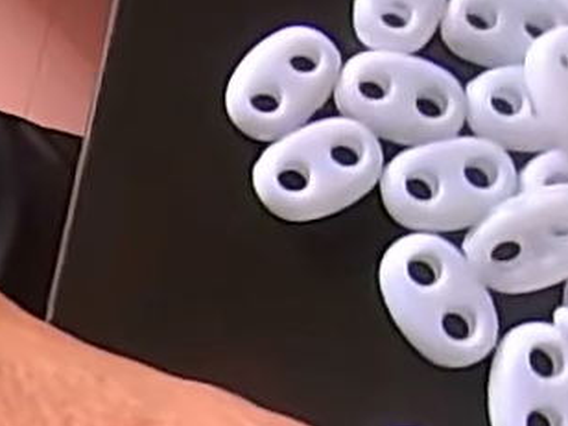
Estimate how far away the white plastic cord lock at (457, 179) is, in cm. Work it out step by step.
Endpoints: (380, 185), (517, 185)
Actual size ~ 2.3 cm
Size in pixels = 517 - 380 = 137 px
Focal length ~ 1080 px
Depth = focal length * actual size / size in pixels = 1080 * 2.3 / 137 = 18.1 cm
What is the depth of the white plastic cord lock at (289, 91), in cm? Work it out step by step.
Endpoints: (236, 129), (328, 37)
Actual size ~ 2.3 cm
Size in pixels = sqrt((328 - 236)**2 + (129 - 37)**2) = 130 px
Depth = focal length * actual size / size in pixels = 1080 * 2.3 / 130 = 19.1 cm
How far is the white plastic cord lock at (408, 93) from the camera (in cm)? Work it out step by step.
Endpoints: (334, 98), (465, 98)
Actual size ~ 2.3 cm
Size in pixels = 465 - 334 = 131 px
Depth = focal length * actual size / size in pixels = 1080 * 2.3 / 131 = 19.0 cm
